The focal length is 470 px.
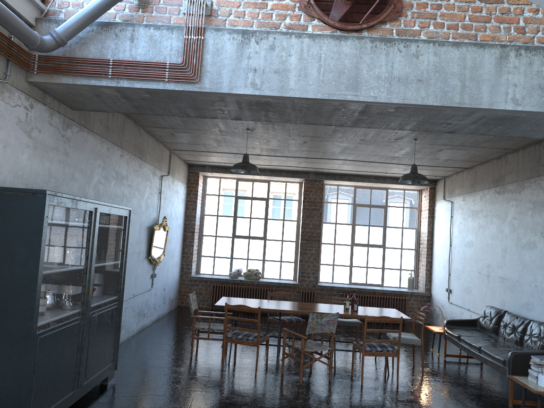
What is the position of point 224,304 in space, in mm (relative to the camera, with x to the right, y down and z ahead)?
(-760, 1619, 7617)

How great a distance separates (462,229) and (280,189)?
523 centimetres

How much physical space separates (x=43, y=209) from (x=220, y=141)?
18.5 feet

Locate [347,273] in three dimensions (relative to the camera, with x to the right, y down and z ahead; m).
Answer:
(2.19, 2.02, 13.60)

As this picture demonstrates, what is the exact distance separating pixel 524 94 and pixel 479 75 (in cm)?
47

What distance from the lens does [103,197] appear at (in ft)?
23.1

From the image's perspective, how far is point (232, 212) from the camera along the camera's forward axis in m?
13.8

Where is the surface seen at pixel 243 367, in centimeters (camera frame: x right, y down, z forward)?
(-44, 251, 724)

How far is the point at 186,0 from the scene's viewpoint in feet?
16.0

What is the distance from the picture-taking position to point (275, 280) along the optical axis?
43.9ft

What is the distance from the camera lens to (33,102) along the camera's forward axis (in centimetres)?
495

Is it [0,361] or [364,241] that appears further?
[364,241]

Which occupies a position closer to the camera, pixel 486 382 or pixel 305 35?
pixel 305 35

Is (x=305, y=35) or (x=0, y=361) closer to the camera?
(x=0, y=361)

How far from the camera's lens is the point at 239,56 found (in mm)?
4753

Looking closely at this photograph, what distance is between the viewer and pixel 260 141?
9.27 m

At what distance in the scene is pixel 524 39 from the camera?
4.81 m

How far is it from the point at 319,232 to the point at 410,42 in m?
8.55

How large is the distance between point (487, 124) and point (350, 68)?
5.80 ft

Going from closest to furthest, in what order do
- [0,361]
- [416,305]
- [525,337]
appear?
[0,361], [525,337], [416,305]

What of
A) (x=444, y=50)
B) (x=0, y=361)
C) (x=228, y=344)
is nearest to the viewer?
(x=0, y=361)

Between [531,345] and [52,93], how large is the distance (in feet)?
23.4

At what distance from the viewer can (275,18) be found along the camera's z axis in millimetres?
4882
